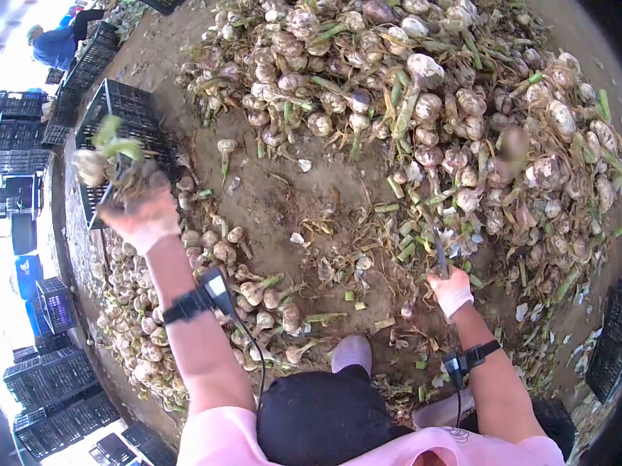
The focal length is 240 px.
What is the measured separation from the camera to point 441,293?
384 mm

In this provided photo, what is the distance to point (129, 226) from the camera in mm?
261

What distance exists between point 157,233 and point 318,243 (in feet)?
1.09

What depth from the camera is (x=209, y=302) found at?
30.8 centimetres

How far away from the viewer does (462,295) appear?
36.7 cm

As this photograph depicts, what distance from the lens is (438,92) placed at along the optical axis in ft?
1.02

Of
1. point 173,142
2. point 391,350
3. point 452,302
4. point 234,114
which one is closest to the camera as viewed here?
point 452,302

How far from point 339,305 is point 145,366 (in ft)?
2.02

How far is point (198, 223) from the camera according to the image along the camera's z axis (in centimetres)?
62.8

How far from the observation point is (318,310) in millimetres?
534

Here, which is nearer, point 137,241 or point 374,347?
point 137,241

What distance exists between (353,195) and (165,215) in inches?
14.26

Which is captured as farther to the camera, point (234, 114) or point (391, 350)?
point (234, 114)

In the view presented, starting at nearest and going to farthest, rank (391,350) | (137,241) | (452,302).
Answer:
(137,241), (452,302), (391,350)

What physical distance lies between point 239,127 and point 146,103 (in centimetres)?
43.3

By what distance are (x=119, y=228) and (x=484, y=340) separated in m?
0.59

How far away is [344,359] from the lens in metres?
0.47

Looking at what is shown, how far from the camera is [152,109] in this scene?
2.080 feet

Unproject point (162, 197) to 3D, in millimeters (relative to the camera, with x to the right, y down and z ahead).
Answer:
(-221, -54, 304)

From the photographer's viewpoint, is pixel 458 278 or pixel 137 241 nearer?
pixel 137 241

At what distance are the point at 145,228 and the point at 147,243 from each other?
22mm

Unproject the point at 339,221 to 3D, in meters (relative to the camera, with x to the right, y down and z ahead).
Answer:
(0.060, -0.024, 0.504)

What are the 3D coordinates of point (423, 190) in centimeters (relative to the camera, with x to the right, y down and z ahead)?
(23.3, -8.6, 45.0)
